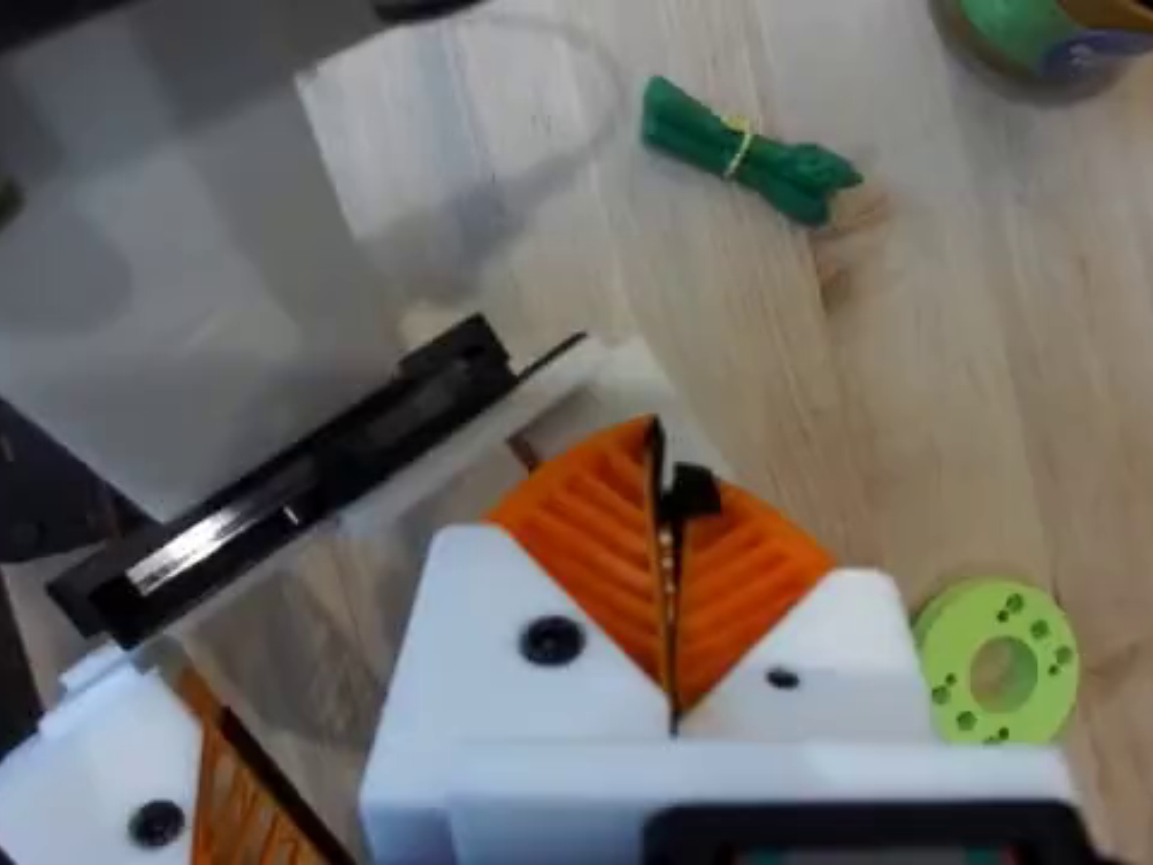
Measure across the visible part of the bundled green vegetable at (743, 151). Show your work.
Real span ≈ 9.3 cm
Endpoints: (645, 102), (832, 195)
Apparent span = √((832 - 645)² + (195 - 102)²) = 209 px
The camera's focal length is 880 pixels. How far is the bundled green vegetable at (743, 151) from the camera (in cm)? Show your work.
Distance = focal length × real span / apparent span = 880 × 9.3 / 209 = 39.2 cm
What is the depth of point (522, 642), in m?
0.114
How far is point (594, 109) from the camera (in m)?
0.391
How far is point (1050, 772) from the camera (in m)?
0.091
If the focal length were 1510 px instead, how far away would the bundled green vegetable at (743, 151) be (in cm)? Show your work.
Distance = focal length × real span / apparent span = 1510 × 9.3 / 209 = 67.2 cm
